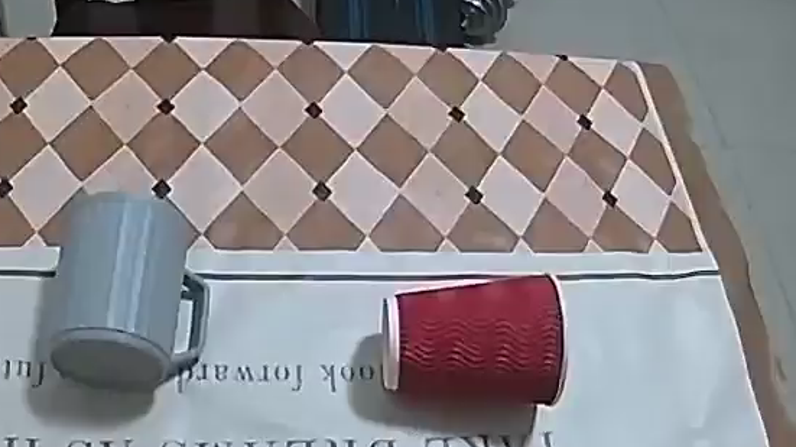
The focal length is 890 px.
If this photo were printed on thin paper and held up to a light, would the grey mug look to the left or right of the red ribbed paper cup when seen from the front?
[a] left
[b] right
a
For someone standing opposite the camera and facing it, is the red ribbed paper cup to their left or right of the grey mug?
[a] left
[b] right
a
